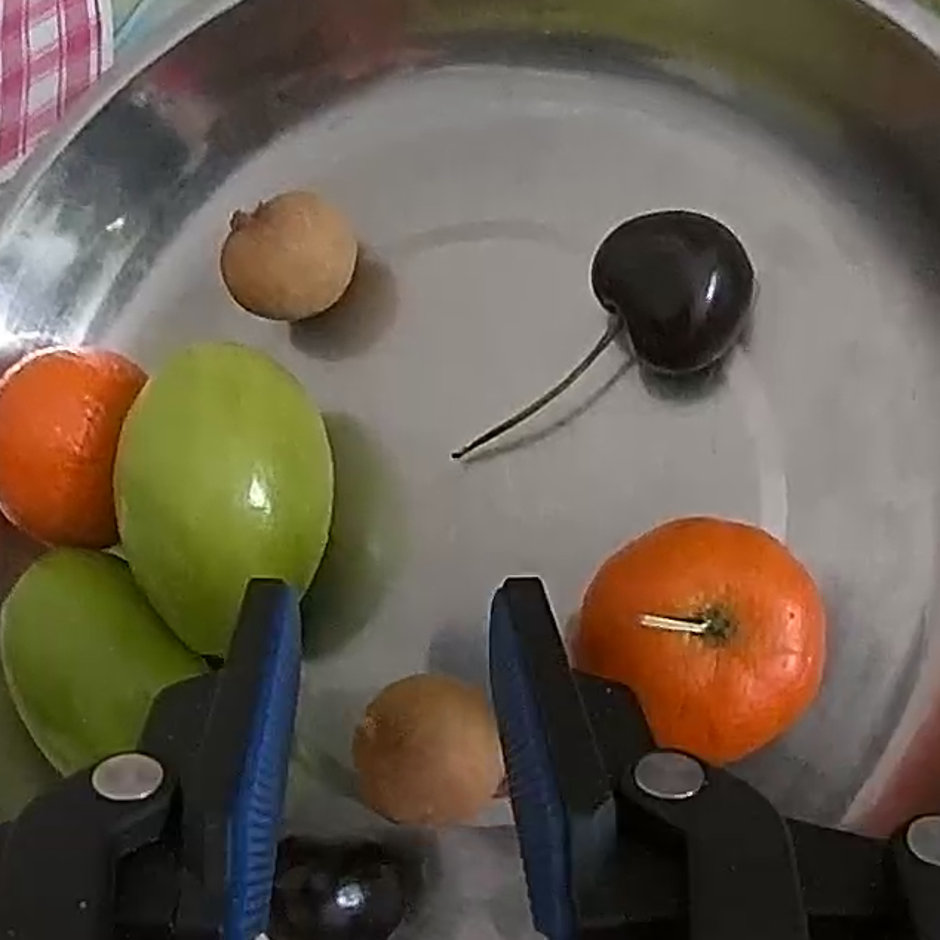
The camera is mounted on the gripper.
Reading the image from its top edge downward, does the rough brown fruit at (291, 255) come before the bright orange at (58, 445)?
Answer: yes
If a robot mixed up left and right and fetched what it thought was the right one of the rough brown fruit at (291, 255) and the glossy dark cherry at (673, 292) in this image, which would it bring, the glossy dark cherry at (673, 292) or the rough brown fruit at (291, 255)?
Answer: the rough brown fruit
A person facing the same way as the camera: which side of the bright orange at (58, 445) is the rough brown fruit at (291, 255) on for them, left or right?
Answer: right
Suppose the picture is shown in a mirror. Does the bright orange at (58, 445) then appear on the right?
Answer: yes
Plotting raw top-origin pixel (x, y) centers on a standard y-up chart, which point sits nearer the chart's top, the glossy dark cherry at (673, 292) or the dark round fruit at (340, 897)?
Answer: the dark round fruit
